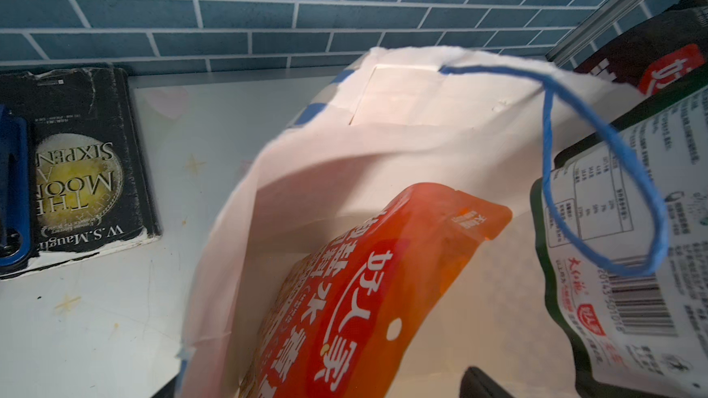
**Question:** Exercise: find the lateral displacement from the fingertips to the dark book at (92, 205). Report lengths in inches. Tell me briefly.
**Answer:** From here, 10.2 in to the left.

**Question:** how far forward must the claw go to be level with the dark book at (92, 205)
Report lengths in inches. Tell me briefly.
**Answer:** 8.3 in from the fingertips.

